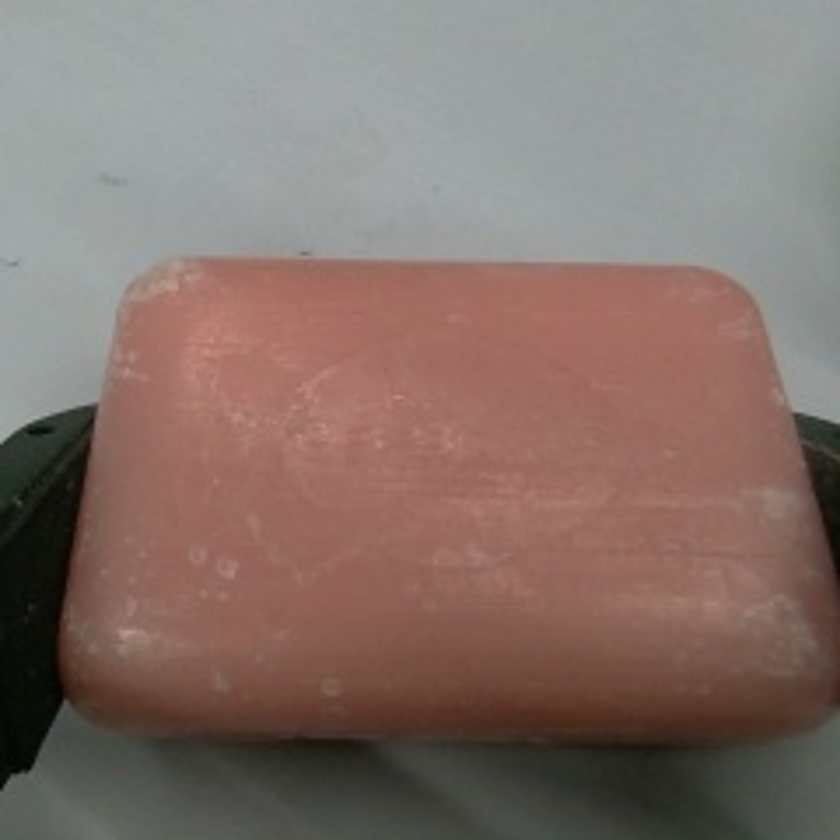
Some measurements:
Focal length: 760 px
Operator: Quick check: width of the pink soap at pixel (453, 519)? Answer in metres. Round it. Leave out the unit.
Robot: 0.05
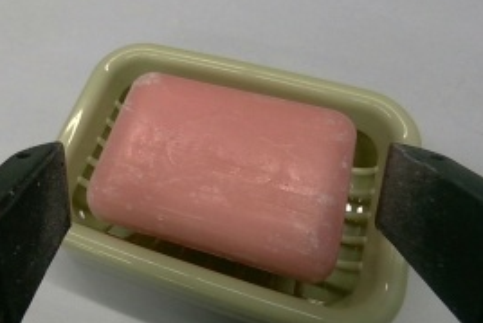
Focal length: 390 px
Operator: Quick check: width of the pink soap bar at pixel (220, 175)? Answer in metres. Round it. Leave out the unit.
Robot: 0.05
